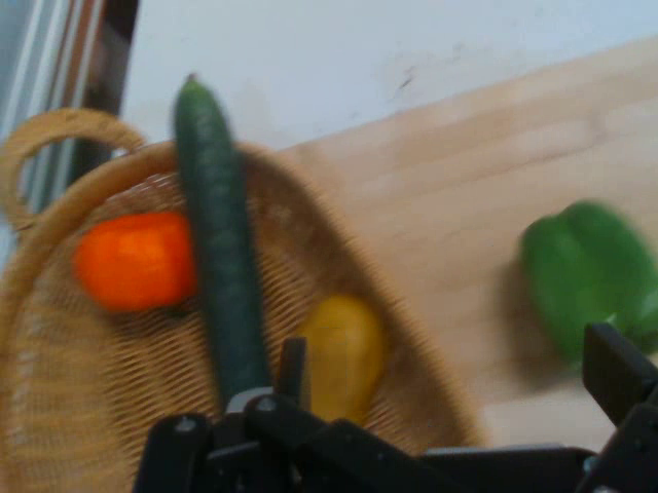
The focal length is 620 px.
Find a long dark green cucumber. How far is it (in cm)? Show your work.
Pixel: (209, 156)
Endpoints: (193, 243), (251, 234)
Span in the image = √((251 − 193)² + (243 − 234)²) = 59 px
Real span ≈ 3.3 cm
Distance from the camera = focal length × real span ÷ span in the image = 620 × 3.3 ÷ 59 = 34.7 cm
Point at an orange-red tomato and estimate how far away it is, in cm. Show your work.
Pixel: (134, 262)
Endpoints: (127, 216), (140, 310)
Span in the image = √((140 − 127)² + (310 − 216)²) = 95 px
Real span ≈ 6.2 cm
Distance from the camera = focal length × real span ÷ span in the image = 620 × 6.2 ÷ 95 = 40.5 cm
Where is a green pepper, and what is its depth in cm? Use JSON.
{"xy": [590, 271], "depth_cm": 30.1}
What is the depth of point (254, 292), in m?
0.354
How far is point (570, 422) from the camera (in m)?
0.330
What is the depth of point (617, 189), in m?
0.369
